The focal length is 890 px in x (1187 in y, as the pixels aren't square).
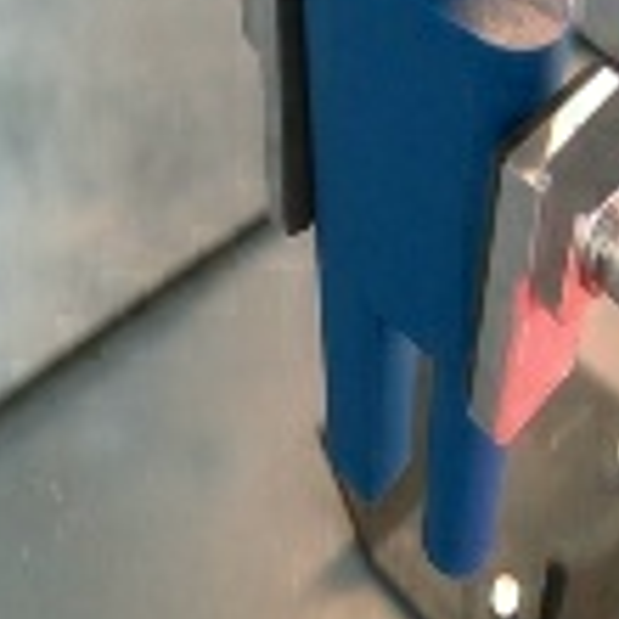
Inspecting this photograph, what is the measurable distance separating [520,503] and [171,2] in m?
0.238

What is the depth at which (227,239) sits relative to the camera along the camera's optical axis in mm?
430

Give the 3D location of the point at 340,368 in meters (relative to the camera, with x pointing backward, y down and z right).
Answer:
(-0.170, 0.009, 0.006)

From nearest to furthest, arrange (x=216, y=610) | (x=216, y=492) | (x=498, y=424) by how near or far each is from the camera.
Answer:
(x=498, y=424) → (x=216, y=610) → (x=216, y=492)

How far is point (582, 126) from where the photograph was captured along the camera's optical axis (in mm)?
107

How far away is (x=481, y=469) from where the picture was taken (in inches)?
6.43

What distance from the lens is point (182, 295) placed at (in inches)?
16.54

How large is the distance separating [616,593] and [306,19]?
19.9 cm

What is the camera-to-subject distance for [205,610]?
317 millimetres

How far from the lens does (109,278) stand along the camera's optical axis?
0.400m

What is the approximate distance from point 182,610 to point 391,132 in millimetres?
221

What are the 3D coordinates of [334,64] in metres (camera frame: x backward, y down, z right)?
(-0.132, -0.026, 0.004)

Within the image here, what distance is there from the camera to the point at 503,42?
0.366ft

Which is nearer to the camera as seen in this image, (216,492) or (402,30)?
(402,30)

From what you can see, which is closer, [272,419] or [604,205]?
[604,205]

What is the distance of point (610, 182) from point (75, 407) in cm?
30.6

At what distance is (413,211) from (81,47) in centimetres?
30.7

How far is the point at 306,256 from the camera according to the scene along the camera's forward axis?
1.420ft

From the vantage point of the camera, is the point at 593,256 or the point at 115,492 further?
the point at 115,492

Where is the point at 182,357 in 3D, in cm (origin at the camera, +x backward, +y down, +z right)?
(-39.6, 1.7, -5.6)

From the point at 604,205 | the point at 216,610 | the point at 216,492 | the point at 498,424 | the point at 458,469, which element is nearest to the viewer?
the point at 604,205

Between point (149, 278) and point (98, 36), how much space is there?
0.083 m

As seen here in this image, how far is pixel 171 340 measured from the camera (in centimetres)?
40.2
